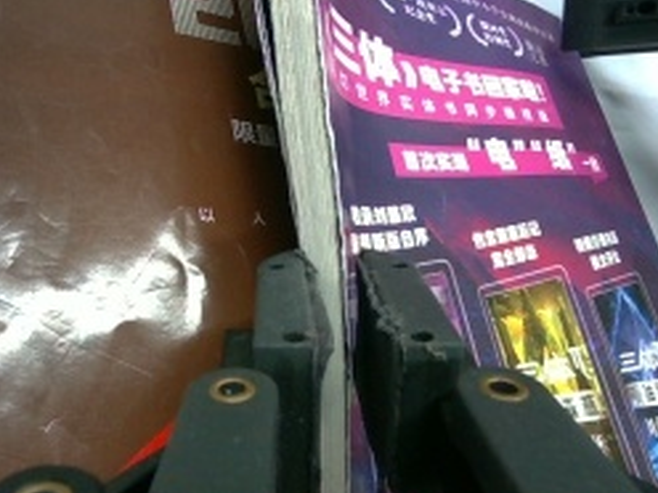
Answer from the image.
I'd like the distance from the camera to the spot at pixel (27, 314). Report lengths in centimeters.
Roughly 9.4 cm.
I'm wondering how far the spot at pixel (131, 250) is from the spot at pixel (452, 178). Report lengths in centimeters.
About 9.5 cm, straight-line.
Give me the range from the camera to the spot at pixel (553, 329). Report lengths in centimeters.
Around 16.5 cm.
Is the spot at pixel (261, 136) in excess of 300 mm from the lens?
no
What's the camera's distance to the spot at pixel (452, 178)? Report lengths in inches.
The depth is 6.6 in.
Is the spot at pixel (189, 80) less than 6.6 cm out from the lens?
no
